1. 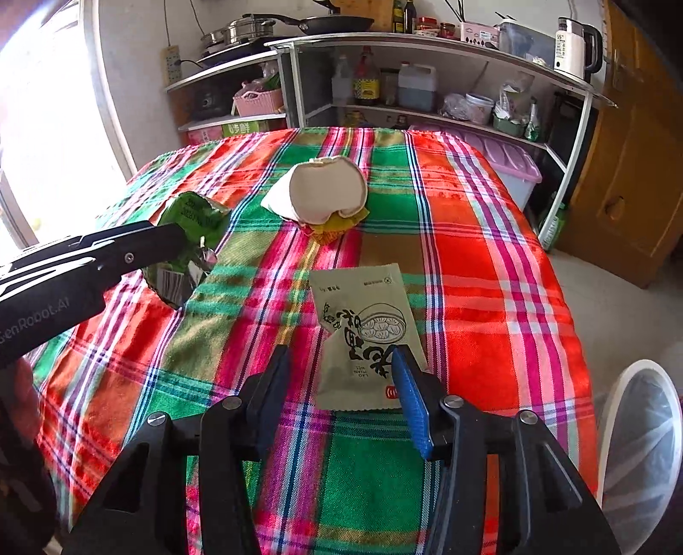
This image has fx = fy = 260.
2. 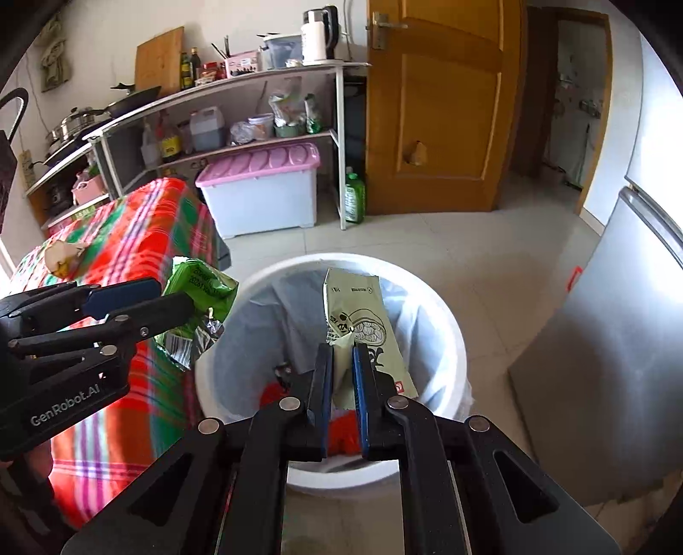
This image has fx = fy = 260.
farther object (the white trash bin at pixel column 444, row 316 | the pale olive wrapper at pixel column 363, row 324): white trash bin
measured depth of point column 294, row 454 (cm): 6.2
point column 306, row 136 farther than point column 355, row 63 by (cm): 42.5
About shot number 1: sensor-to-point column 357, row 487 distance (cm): 8.8
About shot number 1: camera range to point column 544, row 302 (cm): 13.8
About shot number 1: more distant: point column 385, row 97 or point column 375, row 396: point column 385, row 97
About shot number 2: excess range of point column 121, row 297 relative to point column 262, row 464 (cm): 6.8
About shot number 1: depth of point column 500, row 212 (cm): 19.9
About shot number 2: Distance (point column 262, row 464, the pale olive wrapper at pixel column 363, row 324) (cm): 10.0
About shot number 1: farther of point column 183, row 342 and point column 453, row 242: point column 453, row 242
